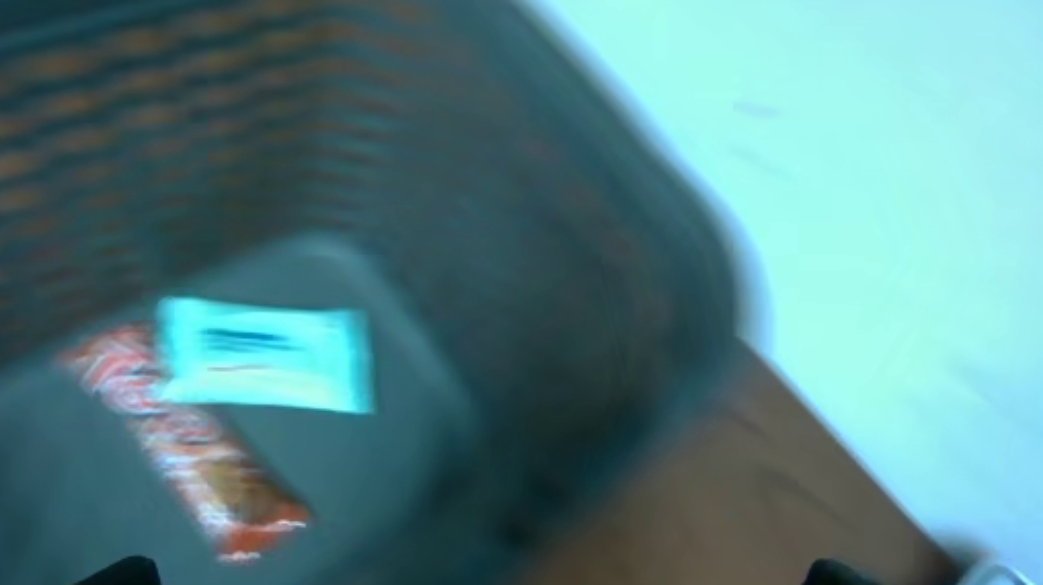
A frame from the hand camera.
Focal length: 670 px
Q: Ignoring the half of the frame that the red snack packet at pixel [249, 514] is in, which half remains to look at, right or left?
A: Right.
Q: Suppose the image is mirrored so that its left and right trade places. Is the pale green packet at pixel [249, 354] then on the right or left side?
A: Right.
